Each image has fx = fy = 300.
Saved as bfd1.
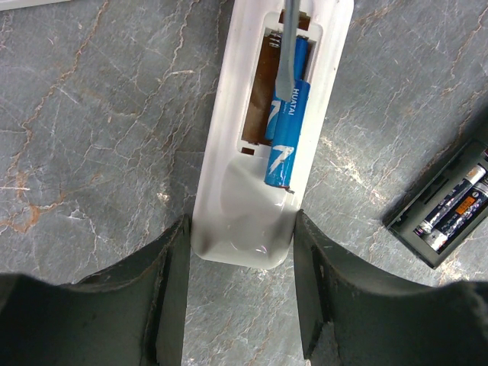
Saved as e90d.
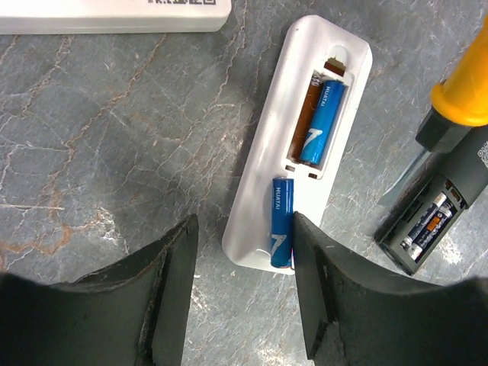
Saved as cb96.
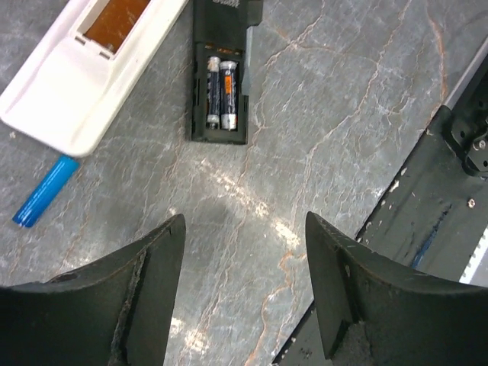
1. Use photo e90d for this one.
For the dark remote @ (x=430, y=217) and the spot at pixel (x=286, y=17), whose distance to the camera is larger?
The dark remote @ (x=430, y=217) is the farther one.
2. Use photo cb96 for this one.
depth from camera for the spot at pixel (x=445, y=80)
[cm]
Roughly 27.9 cm.
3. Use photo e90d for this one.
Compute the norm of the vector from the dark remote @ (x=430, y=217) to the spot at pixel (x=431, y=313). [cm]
Just about 17.9 cm.
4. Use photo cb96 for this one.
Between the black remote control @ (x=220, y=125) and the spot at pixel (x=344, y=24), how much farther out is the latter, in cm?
Depth difference is 4.8 cm.
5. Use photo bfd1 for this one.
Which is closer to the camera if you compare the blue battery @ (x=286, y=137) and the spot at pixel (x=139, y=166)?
The blue battery @ (x=286, y=137) is closer.
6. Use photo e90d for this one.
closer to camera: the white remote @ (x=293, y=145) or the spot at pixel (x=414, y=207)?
The white remote @ (x=293, y=145) is nearer.
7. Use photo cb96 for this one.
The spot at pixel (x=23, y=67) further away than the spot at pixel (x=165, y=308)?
Yes.
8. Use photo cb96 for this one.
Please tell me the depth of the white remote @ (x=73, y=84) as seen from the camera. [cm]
15.4 cm.
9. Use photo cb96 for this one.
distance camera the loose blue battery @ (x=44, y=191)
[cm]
It's 15.9 cm away.
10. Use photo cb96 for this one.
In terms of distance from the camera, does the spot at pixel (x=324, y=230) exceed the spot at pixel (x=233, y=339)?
No.
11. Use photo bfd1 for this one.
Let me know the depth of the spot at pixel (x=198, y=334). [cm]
It's about 16.6 cm away.
